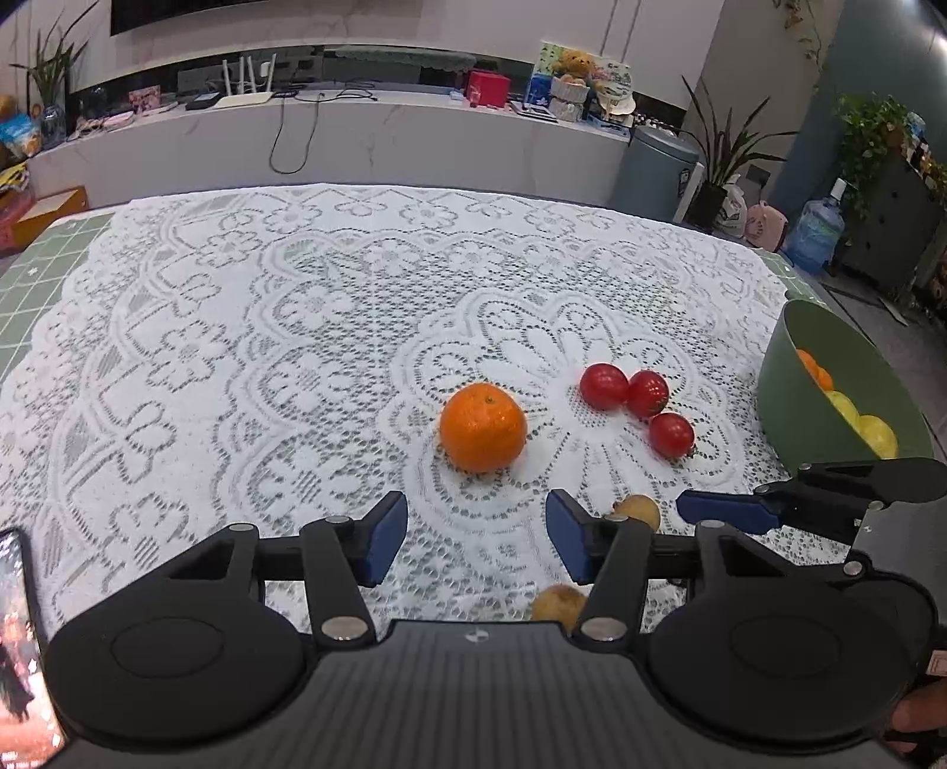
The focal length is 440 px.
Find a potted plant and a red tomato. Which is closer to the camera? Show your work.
Potted plant: at (725, 153), depth ≈ 151.1 cm
Red tomato: at (603, 385), depth ≈ 27.3 cm
Comparison: 27.3 < 151.1
Closer to the camera: red tomato
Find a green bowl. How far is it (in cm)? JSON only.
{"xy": [800, 420], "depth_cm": 24.2}
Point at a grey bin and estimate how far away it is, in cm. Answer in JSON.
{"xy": [656, 169], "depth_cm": 128.4}
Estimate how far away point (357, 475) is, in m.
0.223
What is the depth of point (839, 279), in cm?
200.2
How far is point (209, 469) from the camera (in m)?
0.204
